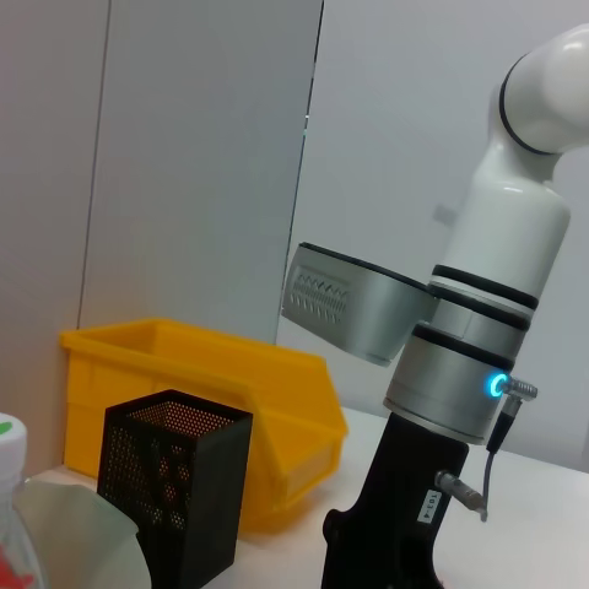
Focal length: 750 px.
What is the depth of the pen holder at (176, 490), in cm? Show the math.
Real size: about 9.7 cm
Edge pixels: (98, 480), (242, 500)
Apparent size = sqrt((242 - 98)^2 + (500 - 480)^2) = 145 px
Depth = focal length * real size / apparent size = 750 * 9.7 / 145 = 50.2 cm
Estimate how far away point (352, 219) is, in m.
0.970
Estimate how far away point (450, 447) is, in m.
0.418
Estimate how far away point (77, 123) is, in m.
0.593
